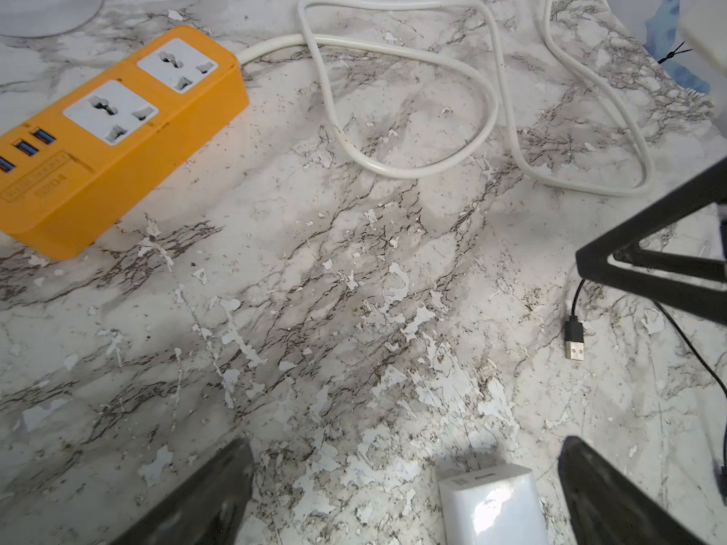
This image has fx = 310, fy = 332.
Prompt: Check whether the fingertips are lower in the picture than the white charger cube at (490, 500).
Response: No.

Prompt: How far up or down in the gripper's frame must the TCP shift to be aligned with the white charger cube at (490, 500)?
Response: Shift 8.4cm down.

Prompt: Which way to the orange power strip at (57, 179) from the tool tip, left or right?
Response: Left, judging by the image.

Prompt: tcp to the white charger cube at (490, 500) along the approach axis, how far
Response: Estimated 3.2cm.

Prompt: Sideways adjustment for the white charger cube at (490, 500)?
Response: Best guess: 4.7cm right.

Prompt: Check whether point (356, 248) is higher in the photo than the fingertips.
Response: Yes.

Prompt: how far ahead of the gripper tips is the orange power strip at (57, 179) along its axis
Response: Still 10.1cm.

